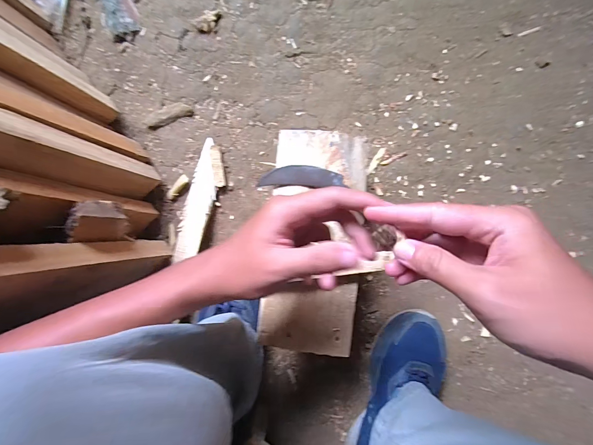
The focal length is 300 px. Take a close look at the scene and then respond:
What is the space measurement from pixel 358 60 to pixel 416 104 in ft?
0.386

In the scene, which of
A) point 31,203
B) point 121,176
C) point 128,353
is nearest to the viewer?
point 128,353

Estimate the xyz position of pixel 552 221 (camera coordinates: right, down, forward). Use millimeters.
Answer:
(417, -2, 493)

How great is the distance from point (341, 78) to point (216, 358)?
1.461 feet

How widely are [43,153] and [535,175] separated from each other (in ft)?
2.194

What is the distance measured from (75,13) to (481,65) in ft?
2.205

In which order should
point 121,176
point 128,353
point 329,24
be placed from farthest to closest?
point 329,24, point 121,176, point 128,353

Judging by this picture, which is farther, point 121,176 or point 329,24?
point 329,24

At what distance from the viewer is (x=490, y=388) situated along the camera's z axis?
50.5cm

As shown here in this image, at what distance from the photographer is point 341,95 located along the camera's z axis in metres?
0.496

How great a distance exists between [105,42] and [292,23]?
0.312 m

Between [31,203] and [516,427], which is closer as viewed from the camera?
[31,203]

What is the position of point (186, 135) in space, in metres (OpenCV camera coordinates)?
(-0.183, -0.144, 0.505)

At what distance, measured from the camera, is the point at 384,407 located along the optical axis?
0.418 meters

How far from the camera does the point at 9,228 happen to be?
0.279 metres

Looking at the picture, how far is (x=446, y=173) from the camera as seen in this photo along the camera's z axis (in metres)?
0.492

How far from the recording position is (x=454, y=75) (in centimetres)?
49.3

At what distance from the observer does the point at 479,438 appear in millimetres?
309

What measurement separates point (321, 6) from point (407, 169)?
296 millimetres

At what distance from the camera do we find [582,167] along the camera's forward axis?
1.615 ft

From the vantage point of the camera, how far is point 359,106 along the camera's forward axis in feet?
1.624

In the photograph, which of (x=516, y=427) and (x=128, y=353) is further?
(x=516, y=427)

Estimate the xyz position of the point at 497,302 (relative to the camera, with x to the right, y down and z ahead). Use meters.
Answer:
(0.109, 0.043, 0.165)
